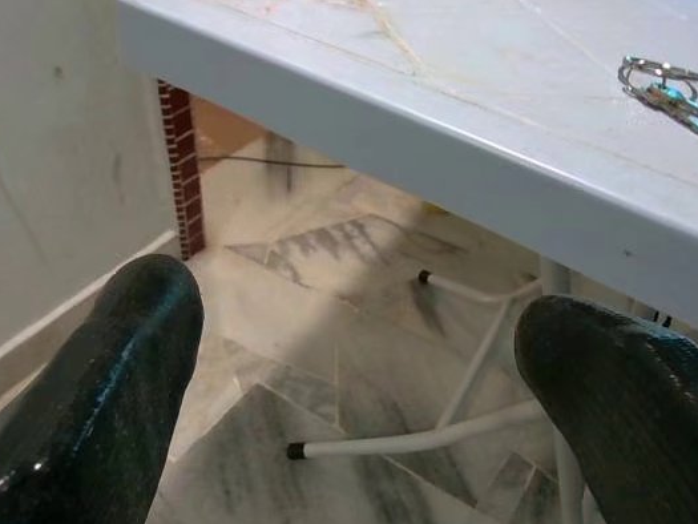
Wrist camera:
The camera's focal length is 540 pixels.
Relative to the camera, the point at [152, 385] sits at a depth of 7.6 cm.
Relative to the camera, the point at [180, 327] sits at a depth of 8.8 cm.
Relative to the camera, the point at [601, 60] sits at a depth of 32.1 cm.
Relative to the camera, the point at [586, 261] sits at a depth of 24.5 cm.
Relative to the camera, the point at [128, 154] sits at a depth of 91.6 cm.
